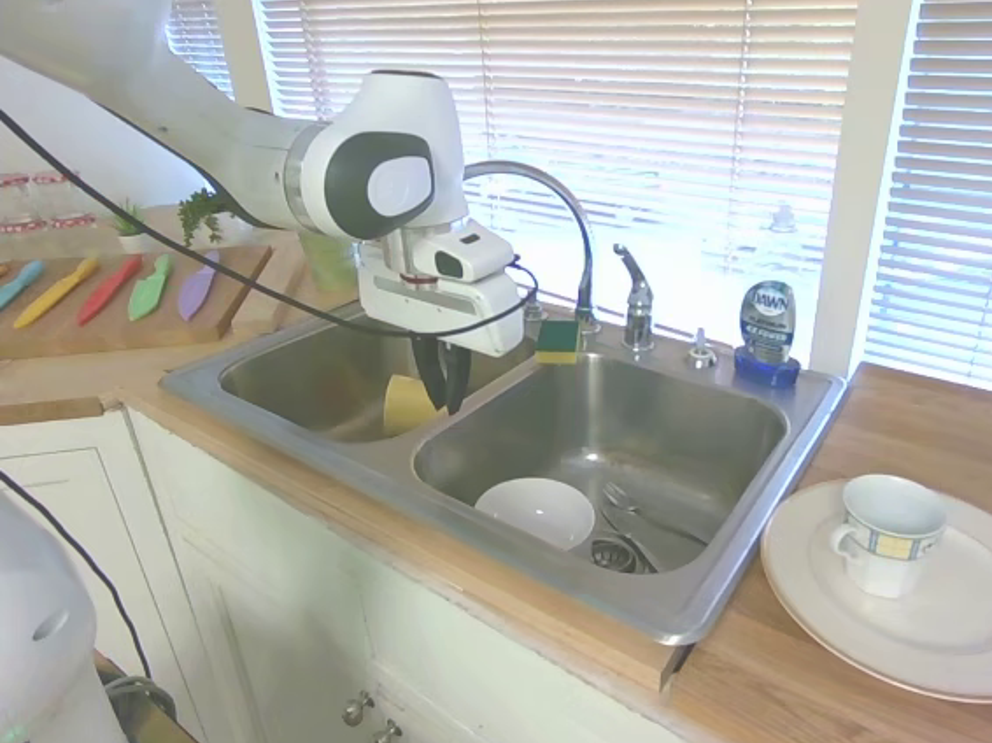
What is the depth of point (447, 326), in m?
0.681
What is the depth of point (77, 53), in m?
0.360
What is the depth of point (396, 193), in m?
0.552
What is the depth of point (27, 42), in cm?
34.8
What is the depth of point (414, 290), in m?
0.694
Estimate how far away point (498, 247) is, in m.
0.647
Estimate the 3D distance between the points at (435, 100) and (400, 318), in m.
0.233
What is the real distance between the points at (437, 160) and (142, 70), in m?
0.246
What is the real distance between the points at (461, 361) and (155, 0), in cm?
41.5
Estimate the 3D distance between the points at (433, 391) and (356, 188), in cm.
29.1
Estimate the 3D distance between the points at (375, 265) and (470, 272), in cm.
14.7
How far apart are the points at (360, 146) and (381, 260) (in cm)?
19.1
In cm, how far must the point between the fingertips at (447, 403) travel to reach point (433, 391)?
2.1
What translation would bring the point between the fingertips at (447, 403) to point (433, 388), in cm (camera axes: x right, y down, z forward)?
-1.5, -1.8, -0.5
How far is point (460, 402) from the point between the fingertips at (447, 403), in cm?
2.8
